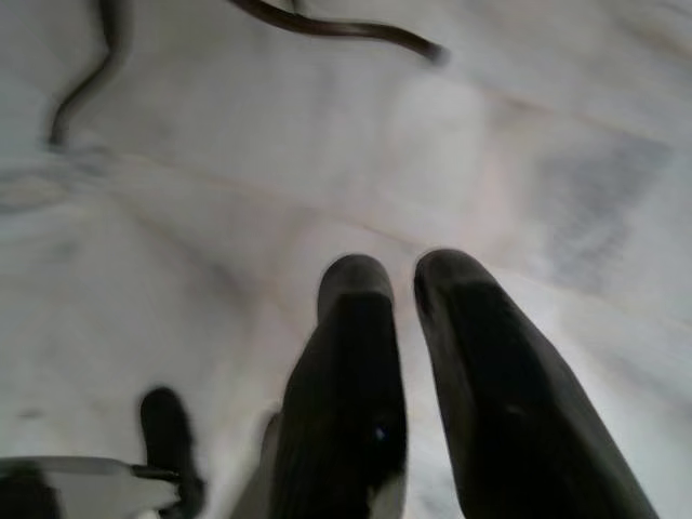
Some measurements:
The distance between the camera and the spot at pixel (141, 141) comes out to 81 centimeters.
Measured in 3D, the distance from the spot at pixel (349, 69) to the spot at pixel (261, 347) is 48 centimeters.
Taking depth into account, the spot at pixel (575, 242) and the spot at pixel (141, 141) are 76 centimeters apart.
Comparing the spot at pixel (639, 41) and the spot at pixel (261, 347), the smaller distance from the camera belongs to the spot at pixel (261, 347).
The distance from the spot at pixel (252, 362) to the spot at pixel (639, 41) is 84 centimeters.
The spot at pixel (252, 362) appears at a camera distance of 64 centimeters.
Looking through the camera, the spot at pixel (575, 242) is about 64 centimeters away.
